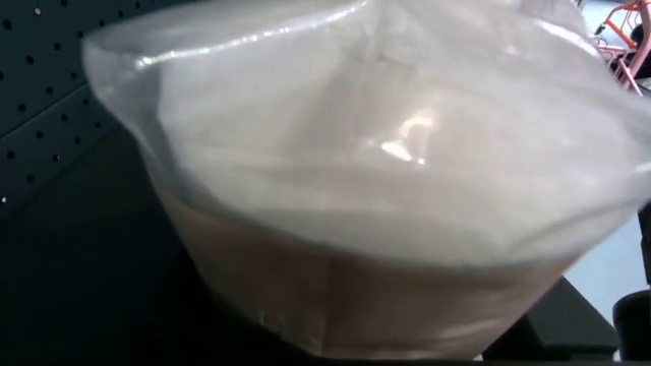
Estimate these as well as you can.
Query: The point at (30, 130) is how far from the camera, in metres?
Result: 0.256 metres
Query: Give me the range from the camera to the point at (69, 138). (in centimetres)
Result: 28.8 centimetres
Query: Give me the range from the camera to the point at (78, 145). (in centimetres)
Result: 29.6 centimetres
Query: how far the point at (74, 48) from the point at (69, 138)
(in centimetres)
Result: 7.6 centimetres
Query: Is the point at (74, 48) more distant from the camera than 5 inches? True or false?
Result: true
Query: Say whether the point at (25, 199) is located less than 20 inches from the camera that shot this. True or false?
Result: true
